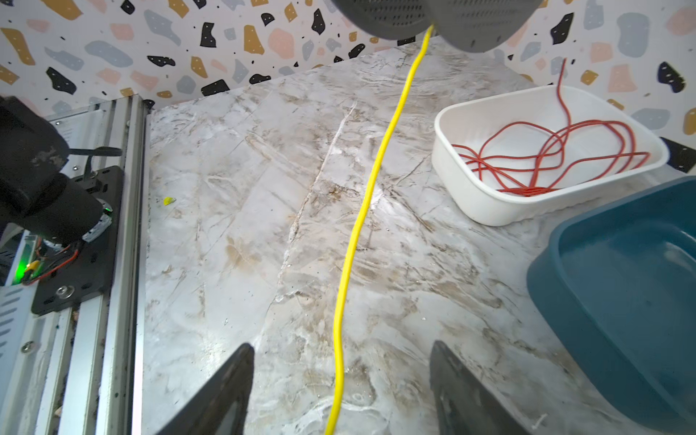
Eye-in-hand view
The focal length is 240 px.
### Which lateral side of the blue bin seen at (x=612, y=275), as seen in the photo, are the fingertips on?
left

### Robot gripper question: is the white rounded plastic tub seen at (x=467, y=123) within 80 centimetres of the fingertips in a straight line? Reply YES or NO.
YES

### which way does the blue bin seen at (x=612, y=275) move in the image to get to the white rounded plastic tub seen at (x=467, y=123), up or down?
up

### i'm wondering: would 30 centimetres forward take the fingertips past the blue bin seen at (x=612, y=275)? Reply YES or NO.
YES

